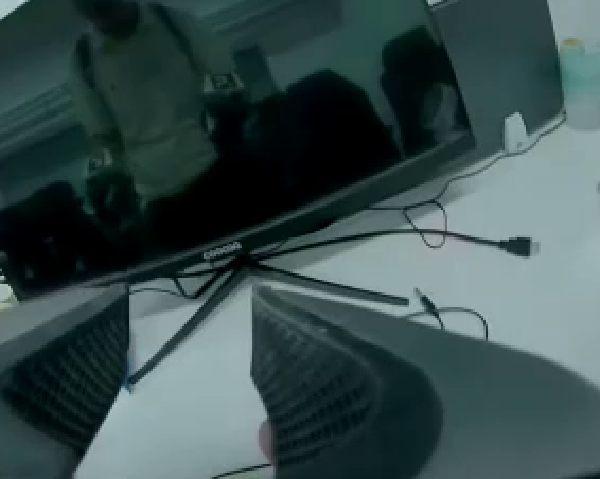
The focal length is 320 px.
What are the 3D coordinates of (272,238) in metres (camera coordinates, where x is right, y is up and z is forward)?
(-0.029, 0.001, 0.349)

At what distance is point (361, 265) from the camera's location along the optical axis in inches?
16.97

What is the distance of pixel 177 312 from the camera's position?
1.458 feet

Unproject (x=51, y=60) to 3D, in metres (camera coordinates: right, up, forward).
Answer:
(-0.245, 0.169, 0.218)

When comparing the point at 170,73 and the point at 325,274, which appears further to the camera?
the point at 325,274

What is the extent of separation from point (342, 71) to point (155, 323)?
403mm

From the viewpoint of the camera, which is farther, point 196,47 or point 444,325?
point 444,325

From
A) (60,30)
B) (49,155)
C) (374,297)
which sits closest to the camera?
(60,30)

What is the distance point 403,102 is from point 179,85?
0.749 feet

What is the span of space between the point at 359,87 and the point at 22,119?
0.364 meters

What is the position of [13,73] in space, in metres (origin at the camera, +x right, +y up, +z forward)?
(-0.297, 0.159, 0.212)

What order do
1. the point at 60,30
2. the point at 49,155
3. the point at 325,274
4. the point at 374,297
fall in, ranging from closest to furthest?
the point at 60,30 → the point at 49,155 → the point at 374,297 → the point at 325,274

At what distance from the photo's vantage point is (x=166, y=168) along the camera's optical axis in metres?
0.295

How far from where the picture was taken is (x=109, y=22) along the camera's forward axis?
21.7cm

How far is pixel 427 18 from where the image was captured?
0.280m

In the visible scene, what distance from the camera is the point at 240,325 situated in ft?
1.320

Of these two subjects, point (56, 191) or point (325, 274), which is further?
point (325, 274)

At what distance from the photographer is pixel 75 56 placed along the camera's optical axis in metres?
0.223

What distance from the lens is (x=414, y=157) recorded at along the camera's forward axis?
34.2 cm

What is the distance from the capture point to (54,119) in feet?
0.809

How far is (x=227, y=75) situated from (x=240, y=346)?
0.296m

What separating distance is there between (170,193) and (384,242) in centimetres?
28.2

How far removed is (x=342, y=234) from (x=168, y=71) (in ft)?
1.075
